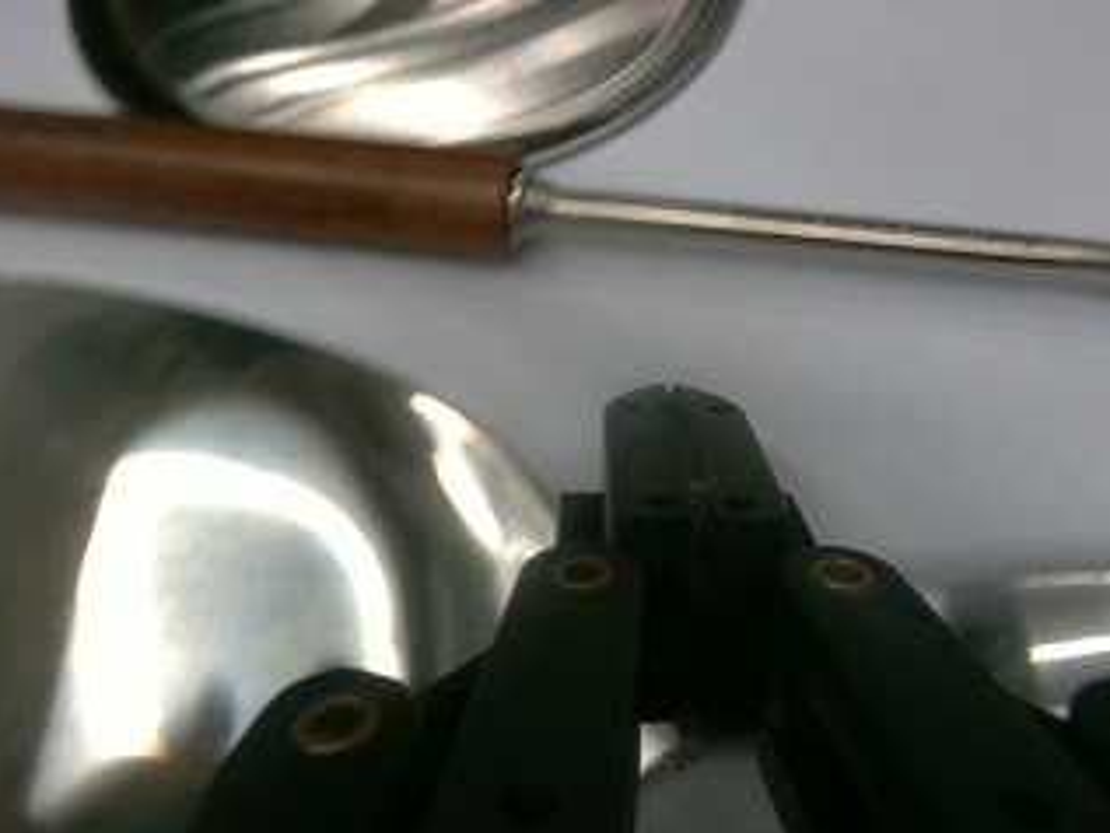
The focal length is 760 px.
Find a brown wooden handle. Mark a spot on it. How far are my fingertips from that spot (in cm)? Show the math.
Where the fingertips would meet: pixel (650, 463), depth ≈ 11.2 cm
Brown wooden handle: pixel (131, 166), depth ≈ 12.6 cm
Forward = object depth - fingertip depth = 12.6 - 11.2 = 1.4 cm
Right of the fingertips ≈ -8.5 cm
Down from the fingertips ≈ -4.9 cm
Distance = √(forward² + right² + down²) = √(1.4² + (-8.5)² + (-4.9)²) = 9.9 cm
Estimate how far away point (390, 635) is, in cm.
8.9
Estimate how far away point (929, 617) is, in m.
0.066
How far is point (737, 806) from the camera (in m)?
0.080
